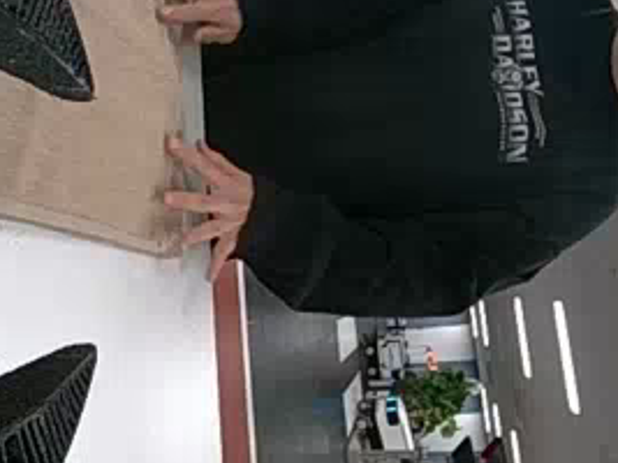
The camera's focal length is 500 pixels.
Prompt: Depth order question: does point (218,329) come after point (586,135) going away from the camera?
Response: Yes

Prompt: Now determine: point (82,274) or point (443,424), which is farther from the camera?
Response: Point (443,424)

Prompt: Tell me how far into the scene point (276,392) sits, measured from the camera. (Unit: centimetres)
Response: 368 centimeters

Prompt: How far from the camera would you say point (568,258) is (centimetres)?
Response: 558 centimeters

